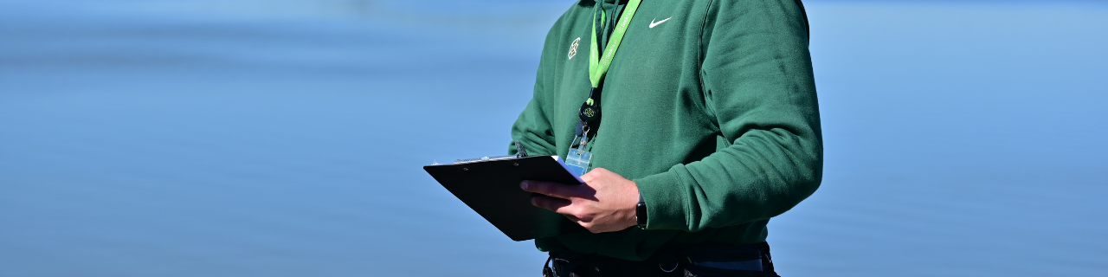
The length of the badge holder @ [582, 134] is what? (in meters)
0.13m
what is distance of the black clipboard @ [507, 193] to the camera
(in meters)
2.27m
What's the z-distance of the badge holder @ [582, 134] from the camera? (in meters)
2.52m
